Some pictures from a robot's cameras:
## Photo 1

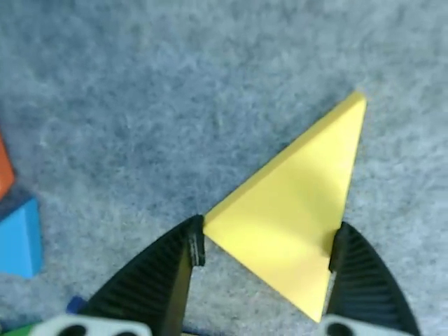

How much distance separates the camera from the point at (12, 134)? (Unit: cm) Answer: 10.9 cm.
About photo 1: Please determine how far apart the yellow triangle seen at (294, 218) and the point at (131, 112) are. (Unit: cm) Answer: 6.5 cm.
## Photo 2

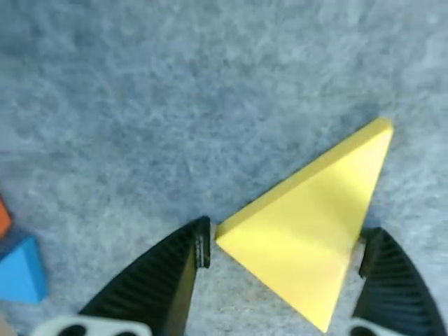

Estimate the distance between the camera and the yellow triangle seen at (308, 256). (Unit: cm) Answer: 11.7 cm.
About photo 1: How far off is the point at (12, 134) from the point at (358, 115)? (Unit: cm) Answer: 11.5 cm.
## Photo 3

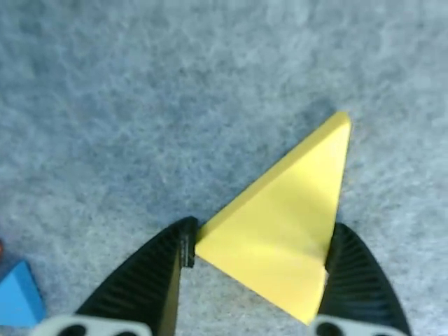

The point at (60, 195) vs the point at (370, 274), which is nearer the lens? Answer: The point at (370, 274).
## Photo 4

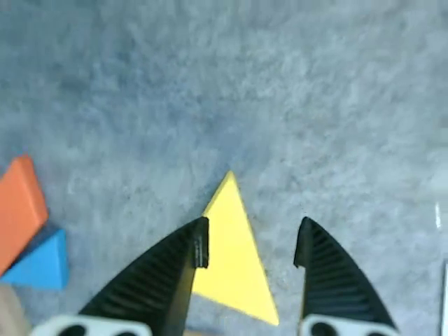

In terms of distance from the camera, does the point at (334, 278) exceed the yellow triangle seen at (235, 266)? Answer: No.
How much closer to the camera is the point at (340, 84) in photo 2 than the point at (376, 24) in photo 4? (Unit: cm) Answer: 3.0 cm.
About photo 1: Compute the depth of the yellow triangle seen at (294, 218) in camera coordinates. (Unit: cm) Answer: 10.9 cm.
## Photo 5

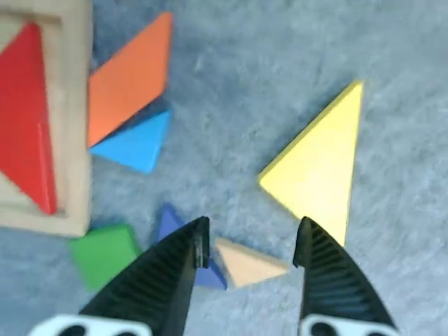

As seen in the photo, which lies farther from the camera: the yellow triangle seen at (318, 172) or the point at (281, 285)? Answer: The point at (281, 285).
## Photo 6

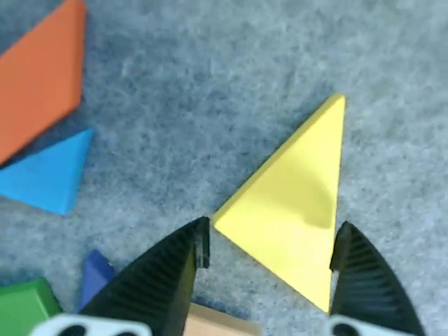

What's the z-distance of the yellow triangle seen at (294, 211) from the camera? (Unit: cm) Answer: 12.6 cm.
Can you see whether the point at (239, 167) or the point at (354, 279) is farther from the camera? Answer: The point at (239, 167).
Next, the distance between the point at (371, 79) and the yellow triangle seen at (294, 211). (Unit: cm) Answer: 5.7 cm.
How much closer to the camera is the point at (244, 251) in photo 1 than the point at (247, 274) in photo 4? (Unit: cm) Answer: 4.7 cm.
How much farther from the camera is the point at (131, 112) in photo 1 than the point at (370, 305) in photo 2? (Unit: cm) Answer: 2.2 cm.
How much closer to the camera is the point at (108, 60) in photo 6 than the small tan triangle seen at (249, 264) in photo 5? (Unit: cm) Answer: 7.1 cm.
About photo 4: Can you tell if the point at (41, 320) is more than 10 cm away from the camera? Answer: Yes.
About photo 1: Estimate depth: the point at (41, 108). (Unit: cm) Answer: 10.5 cm.
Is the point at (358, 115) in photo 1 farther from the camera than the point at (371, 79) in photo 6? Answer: No.
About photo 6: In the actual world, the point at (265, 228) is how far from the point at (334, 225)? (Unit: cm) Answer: 2.9 cm.
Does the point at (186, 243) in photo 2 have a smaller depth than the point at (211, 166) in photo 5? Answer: Yes.
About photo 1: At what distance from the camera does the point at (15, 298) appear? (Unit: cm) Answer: 14.6 cm.
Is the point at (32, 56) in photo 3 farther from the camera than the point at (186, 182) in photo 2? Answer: No.
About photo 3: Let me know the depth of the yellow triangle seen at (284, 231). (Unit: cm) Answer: 10.8 cm.
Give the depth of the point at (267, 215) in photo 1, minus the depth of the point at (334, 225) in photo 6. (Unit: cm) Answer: -2.1 cm.
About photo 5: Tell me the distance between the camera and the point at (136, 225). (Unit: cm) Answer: 18.6 cm.
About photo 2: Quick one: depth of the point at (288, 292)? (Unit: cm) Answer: 12.6 cm.
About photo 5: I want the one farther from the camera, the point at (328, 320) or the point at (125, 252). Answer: The point at (125, 252).
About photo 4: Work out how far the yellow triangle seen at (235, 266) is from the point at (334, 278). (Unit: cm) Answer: 7.7 cm.
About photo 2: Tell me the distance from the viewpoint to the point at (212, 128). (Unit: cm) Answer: 10.0 cm.
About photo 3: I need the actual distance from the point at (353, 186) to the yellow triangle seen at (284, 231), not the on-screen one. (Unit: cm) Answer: 2.8 cm.
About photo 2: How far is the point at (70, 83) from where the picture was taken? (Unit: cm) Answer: 9.6 cm.
